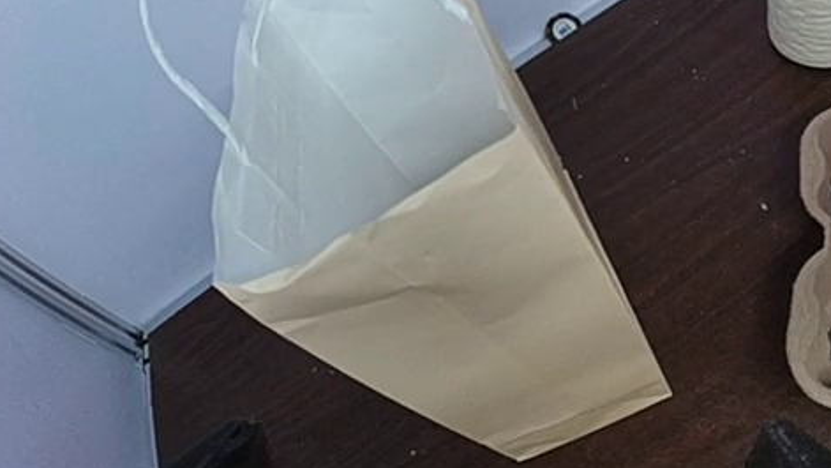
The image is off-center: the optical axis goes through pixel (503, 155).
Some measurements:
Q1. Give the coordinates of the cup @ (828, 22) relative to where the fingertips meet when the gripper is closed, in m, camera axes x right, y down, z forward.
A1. (0.251, -0.157, 0.316)

